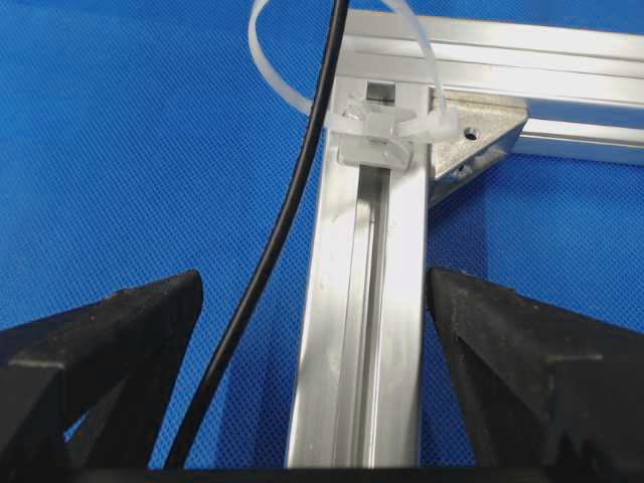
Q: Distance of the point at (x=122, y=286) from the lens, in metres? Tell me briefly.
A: Approximately 0.190 meters.
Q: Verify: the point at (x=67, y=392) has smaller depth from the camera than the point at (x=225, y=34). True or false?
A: true
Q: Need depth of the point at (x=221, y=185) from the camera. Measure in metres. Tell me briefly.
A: 0.206 meters from the camera.
